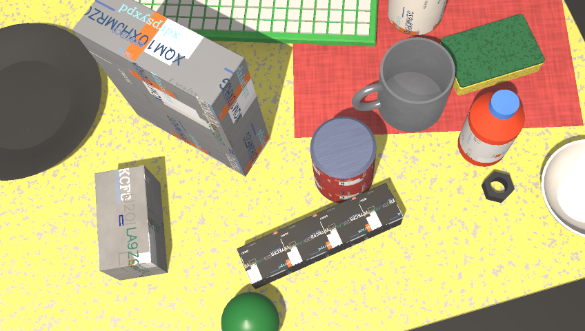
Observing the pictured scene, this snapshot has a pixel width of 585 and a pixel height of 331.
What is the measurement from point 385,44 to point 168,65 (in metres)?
0.350

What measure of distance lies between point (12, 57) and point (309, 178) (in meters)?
0.455

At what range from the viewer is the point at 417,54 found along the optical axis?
2.676 feet

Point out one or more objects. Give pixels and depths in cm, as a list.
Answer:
- sponge [492, 54]: 83.2 cm
- nut [502, 180]: 79.9 cm
- ball [250, 314]: 71.5 cm
- bottle [491, 127]: 72.5 cm

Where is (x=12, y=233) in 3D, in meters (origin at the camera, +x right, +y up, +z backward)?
(-0.359, -0.087, -0.838)

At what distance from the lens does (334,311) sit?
774mm

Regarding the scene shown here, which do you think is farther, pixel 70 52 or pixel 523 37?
pixel 70 52

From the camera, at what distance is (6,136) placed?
2.884 ft

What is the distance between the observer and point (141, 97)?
2.519 ft

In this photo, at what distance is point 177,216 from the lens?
828mm

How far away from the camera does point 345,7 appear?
0.886m

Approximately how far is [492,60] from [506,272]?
26.6 cm

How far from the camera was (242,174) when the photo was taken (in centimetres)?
83.6

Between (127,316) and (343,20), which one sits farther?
(343,20)

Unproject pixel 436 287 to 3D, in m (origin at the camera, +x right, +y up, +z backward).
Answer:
(0.170, -0.145, -0.774)

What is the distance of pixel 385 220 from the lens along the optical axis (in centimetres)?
76.4

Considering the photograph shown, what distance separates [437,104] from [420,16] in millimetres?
134
